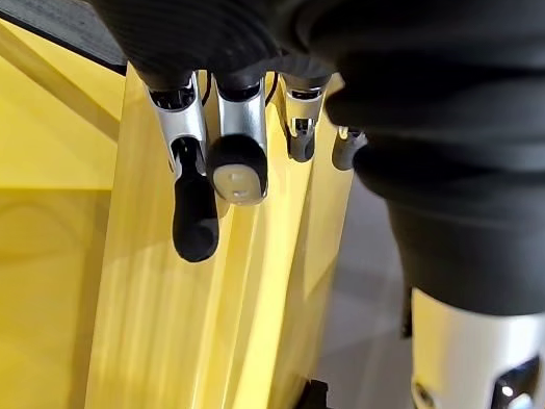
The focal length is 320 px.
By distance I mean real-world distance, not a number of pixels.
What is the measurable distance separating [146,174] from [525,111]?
12.4 cm

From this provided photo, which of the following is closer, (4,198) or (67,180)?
(4,198)

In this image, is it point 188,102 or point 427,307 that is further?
point 188,102

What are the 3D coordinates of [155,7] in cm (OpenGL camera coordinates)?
(-2.3, 3.8, -6.6)

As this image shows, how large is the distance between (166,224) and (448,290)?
0.353 ft

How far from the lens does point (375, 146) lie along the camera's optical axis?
0.207 feet

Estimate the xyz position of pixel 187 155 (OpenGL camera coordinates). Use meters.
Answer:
(-0.030, 0.017, -0.114)

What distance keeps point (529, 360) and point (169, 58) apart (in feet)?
0.329

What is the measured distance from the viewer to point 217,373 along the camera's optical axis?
0.144 m

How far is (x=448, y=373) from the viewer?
6.7 centimetres

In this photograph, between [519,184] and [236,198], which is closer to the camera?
[519,184]

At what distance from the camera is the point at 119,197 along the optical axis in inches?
5.36

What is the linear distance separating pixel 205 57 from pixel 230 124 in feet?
0.122

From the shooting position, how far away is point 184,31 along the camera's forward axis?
0.070 metres

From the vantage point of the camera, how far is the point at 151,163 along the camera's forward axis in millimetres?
134

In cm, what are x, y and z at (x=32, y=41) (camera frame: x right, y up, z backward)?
(-33.1, 22.5, -45.9)

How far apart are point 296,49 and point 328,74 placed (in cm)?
5.9

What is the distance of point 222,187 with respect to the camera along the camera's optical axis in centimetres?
11.7

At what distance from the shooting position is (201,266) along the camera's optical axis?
0.447 ft

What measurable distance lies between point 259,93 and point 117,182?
2.80 inches

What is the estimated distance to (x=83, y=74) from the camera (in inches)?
20.47

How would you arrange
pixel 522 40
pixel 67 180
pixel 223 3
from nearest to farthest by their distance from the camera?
pixel 522 40, pixel 223 3, pixel 67 180

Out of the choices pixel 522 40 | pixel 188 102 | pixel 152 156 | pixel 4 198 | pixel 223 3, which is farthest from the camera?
pixel 4 198
